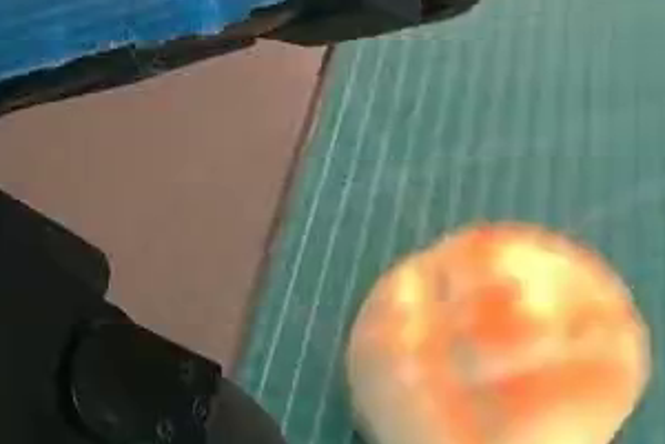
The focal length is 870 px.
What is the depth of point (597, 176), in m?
0.31
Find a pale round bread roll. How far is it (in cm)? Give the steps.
Location: (497, 347)
Endpoints: (368, 295), (624, 423)
Size in pixels = √((624 - 368)² + (423 - 295)²) = 286 px
Physical size ≈ 7.4 cm
Depth = focal length × physical size / size in pixels = 870 × 7.4 / 286 = 22.5 cm
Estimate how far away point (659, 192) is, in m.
0.30
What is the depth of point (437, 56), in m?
0.35
